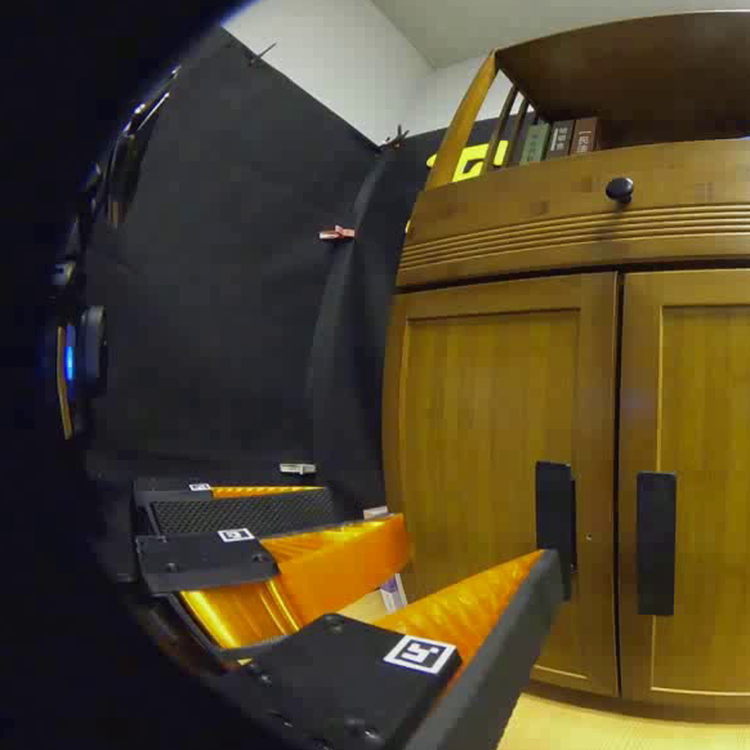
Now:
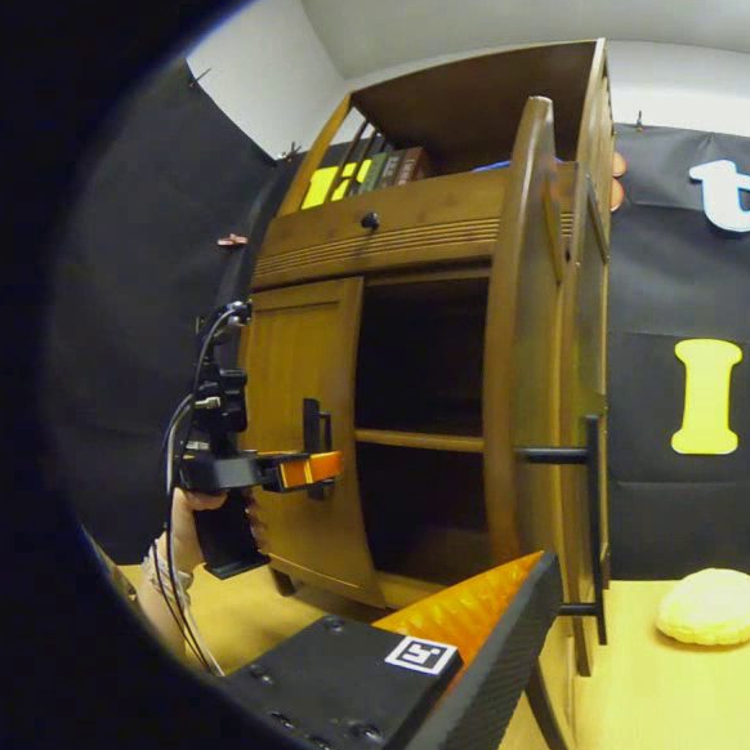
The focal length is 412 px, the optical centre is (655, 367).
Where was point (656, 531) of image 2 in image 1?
out of view
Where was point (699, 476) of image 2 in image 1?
out of view
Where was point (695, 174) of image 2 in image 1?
out of view
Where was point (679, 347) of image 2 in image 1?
out of view
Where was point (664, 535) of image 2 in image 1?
out of view
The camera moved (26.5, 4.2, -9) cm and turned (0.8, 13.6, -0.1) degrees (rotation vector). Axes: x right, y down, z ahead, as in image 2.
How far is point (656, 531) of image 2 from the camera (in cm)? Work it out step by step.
Match in image 1: out of view, so can't triangulate
Estimated depth ≈ 96.7 cm
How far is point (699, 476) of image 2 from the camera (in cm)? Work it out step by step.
Match in image 1: out of view, so can't triangulate
Estimated depth ≈ 99.2 cm
